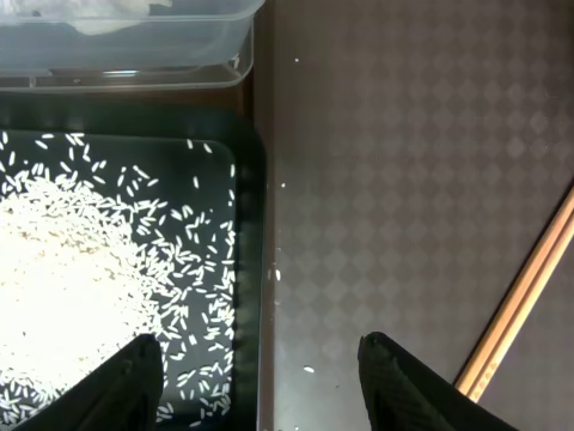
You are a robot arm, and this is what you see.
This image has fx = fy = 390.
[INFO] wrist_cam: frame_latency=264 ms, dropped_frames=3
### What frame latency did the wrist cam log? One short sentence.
The logged frame latency was 264 ms.

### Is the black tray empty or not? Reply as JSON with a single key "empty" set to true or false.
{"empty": false}

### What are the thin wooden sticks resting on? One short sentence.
They're resting on the brown checkered surface.

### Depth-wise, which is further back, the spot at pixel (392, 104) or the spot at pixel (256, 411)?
the spot at pixel (392, 104)

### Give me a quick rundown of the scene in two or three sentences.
A black tray with loose white rice-like grains sits on the left, with a clear plastic container at the top left. Two thin wooden sticks lie on the right of a brown checkered surface, and a few stray grains are scattered on it. Two dark gripper fingers show at the bottom edge.

